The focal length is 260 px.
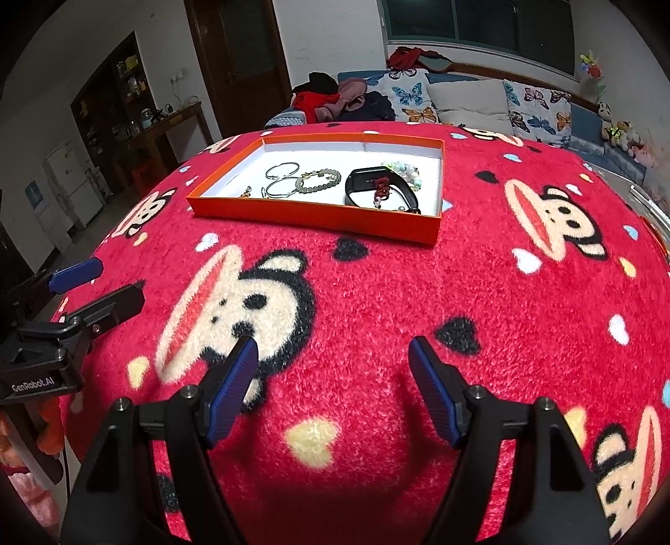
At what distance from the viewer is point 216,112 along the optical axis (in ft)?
6.42

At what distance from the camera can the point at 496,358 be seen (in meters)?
0.13

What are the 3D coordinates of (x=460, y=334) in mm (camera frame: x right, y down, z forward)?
(82, 41, 152)

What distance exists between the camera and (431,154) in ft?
1.03

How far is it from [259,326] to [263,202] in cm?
12.5

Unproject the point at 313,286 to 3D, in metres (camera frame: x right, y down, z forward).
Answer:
(-0.017, 0.010, 0.195)

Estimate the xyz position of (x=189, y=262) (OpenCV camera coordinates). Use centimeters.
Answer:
(-15.5, -1.2, 24.0)

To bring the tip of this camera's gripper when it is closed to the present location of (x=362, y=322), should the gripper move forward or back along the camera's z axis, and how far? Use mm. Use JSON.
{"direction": "forward", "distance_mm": 39}

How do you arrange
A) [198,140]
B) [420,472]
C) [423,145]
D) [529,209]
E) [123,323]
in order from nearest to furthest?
[420,472], [123,323], [529,209], [423,145], [198,140]

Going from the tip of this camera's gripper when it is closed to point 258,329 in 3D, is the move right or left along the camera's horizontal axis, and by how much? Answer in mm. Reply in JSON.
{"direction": "left", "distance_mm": 57}

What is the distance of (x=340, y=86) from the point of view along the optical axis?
4.444 ft

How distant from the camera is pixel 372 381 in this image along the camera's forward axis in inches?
5.49

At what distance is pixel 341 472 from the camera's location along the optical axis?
10.5 cm

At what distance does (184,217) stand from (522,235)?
0.41m

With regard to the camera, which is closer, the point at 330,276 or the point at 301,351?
the point at 301,351

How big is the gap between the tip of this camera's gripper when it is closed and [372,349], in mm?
34

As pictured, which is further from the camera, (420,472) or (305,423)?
(305,423)

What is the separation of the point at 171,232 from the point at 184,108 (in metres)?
2.44

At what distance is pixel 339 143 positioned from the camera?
13.99 inches

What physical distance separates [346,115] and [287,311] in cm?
150.4

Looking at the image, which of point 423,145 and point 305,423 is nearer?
point 305,423

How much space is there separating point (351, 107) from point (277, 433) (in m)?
1.64

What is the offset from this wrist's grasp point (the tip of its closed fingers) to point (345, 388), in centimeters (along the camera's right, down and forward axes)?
(0.4, 3.0, 1.0)

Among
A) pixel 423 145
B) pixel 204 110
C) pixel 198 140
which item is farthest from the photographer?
pixel 198 140

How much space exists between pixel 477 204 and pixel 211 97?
2645 millimetres

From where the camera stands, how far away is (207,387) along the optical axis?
7.6cm

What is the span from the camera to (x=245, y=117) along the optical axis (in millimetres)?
2090
